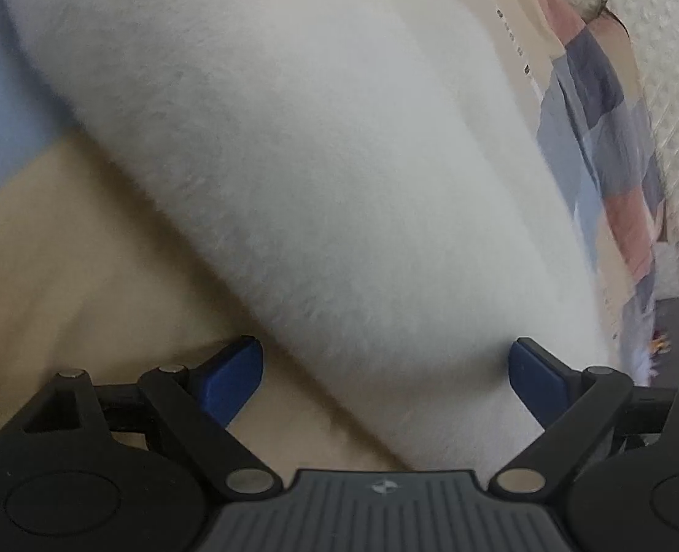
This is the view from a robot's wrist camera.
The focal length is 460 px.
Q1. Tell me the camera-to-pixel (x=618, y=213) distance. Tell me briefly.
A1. The camera is separated from pixel (x=618, y=213) by 33.0 in.

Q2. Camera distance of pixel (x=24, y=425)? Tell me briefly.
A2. Pixel (x=24, y=425) has a depth from the camera of 2.9 in.

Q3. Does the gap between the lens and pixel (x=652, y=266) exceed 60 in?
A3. no

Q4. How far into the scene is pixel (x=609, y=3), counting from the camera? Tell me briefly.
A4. Pixel (x=609, y=3) is at a depth of 32.9 in.

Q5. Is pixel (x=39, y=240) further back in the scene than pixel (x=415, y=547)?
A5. yes

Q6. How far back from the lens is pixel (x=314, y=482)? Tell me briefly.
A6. Seen from the camera, pixel (x=314, y=482) lies at a depth of 2.5 in.

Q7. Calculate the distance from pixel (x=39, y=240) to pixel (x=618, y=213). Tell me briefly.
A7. A string stretched from pixel (x=39, y=240) to pixel (x=618, y=213) would measure 39.3 in.

